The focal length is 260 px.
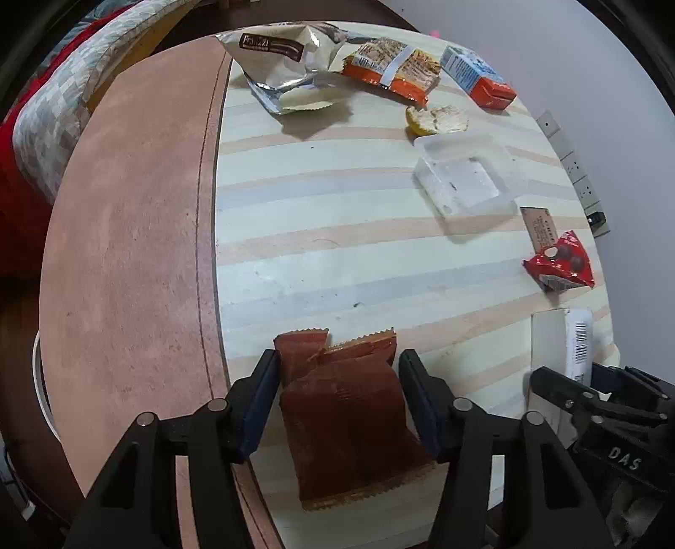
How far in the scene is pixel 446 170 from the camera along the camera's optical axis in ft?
0.546

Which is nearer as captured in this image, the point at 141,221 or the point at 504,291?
the point at 141,221

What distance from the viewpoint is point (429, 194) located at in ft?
0.519

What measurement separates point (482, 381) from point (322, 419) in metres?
0.110

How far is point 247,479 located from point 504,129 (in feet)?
1.191

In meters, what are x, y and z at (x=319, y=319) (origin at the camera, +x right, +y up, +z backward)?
(-0.011, -0.017, -0.132)

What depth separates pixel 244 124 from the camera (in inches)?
5.99

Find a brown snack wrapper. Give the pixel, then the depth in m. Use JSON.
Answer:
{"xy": [346, 414], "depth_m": 0.086}

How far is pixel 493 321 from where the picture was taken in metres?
0.147

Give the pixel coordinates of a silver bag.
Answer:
(283, 55)

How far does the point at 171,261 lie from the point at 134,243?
36 mm

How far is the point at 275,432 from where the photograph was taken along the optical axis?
0.114m

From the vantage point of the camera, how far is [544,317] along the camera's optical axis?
5.47 inches

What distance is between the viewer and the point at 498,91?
0.555 feet

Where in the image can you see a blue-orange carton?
(477,76)

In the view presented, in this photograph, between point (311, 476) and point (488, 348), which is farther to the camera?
point (488, 348)

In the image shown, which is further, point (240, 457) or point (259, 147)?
point (259, 147)

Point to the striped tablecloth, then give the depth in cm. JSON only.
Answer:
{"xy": [338, 254], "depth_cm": 14.1}

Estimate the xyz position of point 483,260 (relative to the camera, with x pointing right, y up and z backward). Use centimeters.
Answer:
(9.6, 1.7, -15.5)

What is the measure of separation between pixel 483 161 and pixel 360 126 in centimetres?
10.7

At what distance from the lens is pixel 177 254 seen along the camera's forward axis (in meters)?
0.128
